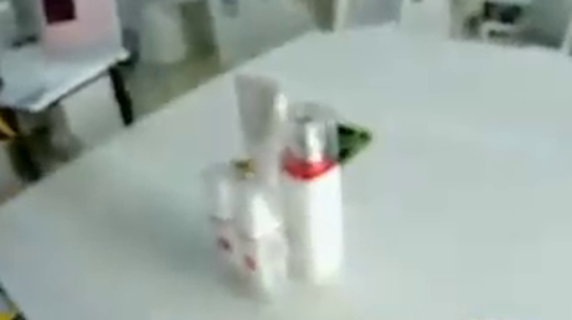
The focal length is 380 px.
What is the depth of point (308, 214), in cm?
30.2
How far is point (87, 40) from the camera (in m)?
0.803
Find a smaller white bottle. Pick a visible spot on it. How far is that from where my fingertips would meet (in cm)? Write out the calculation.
Where the fingertips would meet: pixel (281, 306), depth: about 12.8 cm
Smaller white bottle: pixel (259, 257), depth: about 30.0 cm
Ahead = object depth - fingertip depth = 30.0 - 12.8 = 17.2 cm
Right of the fingertips: about -0.3 cm
Down from the fingertips: about 3.1 cm
Straight-line distance = sqrt(ahead^2 + right^2 + down^2) = sqrt(17.2^2 + (-0.3)^2 + 3.1^2) = 17.5 cm
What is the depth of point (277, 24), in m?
2.772
